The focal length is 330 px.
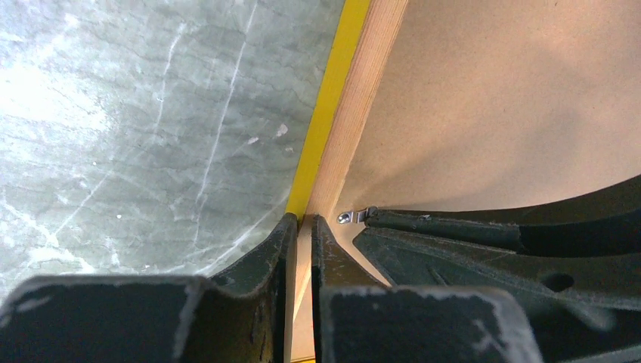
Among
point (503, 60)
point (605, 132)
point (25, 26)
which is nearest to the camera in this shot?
point (25, 26)

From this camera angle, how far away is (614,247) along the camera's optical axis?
0.390 feet

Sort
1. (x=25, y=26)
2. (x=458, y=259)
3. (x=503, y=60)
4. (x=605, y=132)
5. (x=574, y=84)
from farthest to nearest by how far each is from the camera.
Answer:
(x=605, y=132), (x=574, y=84), (x=503, y=60), (x=458, y=259), (x=25, y=26)

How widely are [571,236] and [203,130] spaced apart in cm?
15.0

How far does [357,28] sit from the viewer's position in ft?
0.423

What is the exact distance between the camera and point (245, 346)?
49mm

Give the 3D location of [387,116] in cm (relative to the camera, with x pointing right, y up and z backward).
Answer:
(3.2, 3.2, -15.5)

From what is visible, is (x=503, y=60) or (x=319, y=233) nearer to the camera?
(x=319, y=233)

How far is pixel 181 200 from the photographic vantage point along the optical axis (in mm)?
142

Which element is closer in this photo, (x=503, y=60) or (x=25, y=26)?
(x=25, y=26)

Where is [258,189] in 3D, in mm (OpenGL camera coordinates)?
(-29, -3, -154)

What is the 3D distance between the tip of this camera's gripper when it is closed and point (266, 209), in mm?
24

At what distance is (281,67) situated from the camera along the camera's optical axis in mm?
129

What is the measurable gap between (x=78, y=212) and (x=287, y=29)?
0.358 feet

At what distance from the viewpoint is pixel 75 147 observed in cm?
11.7

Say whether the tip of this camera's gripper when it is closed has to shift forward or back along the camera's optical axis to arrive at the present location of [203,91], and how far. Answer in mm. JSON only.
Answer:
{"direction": "back", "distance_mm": 27}

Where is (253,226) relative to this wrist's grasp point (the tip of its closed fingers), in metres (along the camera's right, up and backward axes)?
(-0.027, -0.004, -0.015)

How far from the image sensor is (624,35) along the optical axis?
0.598ft

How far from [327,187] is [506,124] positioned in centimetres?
11.2

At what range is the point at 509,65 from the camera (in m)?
0.165

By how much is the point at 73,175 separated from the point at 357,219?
0.427 ft

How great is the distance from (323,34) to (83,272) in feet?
0.476

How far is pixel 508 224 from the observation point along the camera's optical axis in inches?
5.33

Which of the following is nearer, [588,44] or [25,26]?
[25,26]

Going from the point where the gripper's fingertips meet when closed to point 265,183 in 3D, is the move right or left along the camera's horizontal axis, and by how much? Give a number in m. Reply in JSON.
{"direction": "left", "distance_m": 0.019}

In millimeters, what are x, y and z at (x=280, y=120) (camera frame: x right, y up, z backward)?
(-17, 27, -140)

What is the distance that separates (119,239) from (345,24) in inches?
5.17
